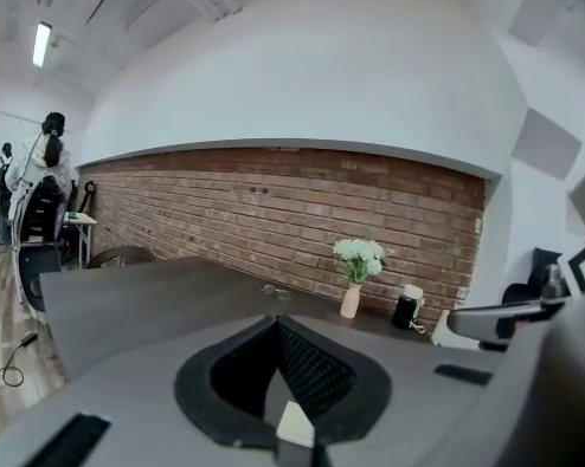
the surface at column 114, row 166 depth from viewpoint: 1421 mm.
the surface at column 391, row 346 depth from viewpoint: 447 mm.
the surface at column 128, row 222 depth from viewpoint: 1271 mm.
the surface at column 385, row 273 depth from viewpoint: 735 mm.
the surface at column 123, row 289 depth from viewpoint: 419 mm.
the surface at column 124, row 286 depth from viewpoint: 432 mm.
